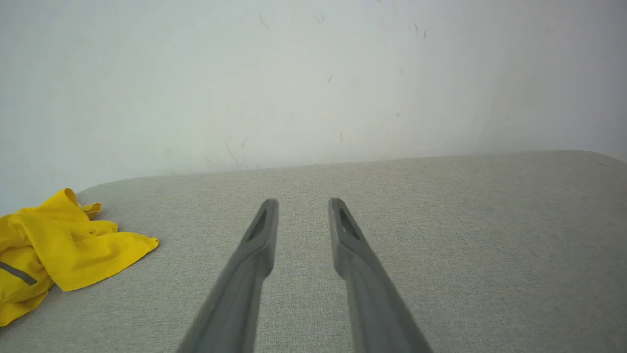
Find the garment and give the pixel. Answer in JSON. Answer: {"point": [63, 250]}
